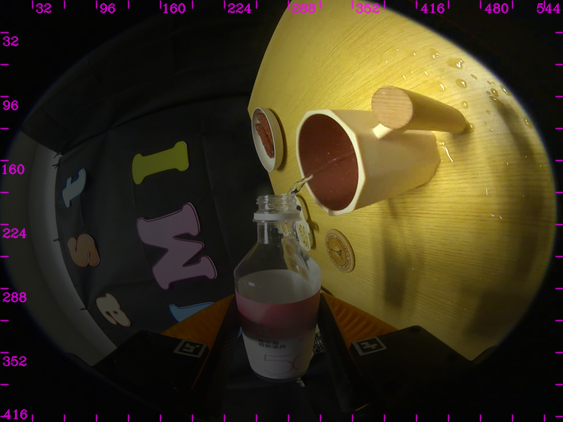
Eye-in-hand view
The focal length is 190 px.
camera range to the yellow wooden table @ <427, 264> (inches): 6
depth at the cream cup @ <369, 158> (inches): 4
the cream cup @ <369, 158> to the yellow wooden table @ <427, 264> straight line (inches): 7
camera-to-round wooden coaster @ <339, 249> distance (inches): 13
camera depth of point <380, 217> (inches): 9
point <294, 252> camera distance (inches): 5
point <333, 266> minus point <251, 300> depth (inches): 11
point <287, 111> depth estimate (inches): 16
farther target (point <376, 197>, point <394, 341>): point <376, 197>
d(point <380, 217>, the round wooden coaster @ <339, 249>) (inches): 5
